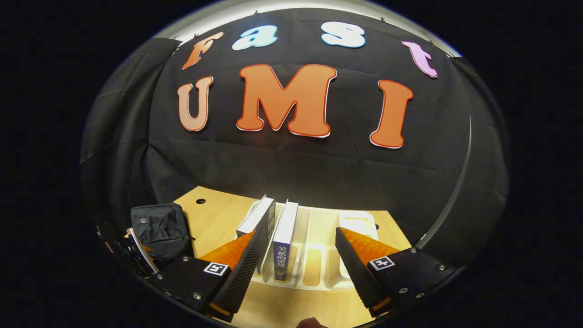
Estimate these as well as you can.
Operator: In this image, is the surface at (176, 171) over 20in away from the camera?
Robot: yes
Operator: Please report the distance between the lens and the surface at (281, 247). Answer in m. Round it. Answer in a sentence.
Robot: The surface at (281, 247) lies at roughly 0.21m from the camera.
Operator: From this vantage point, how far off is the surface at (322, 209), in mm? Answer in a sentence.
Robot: The distance from the camera to the surface at (322, 209) is 394mm.
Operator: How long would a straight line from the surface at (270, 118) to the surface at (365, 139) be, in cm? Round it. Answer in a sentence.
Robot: The Euclidean distance from the surface at (270, 118) to the surface at (365, 139) measures 36cm.
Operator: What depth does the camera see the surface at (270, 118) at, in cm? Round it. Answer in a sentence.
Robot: The distance from the camera to the surface at (270, 118) is 51cm.
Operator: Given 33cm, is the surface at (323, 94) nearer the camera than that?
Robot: no
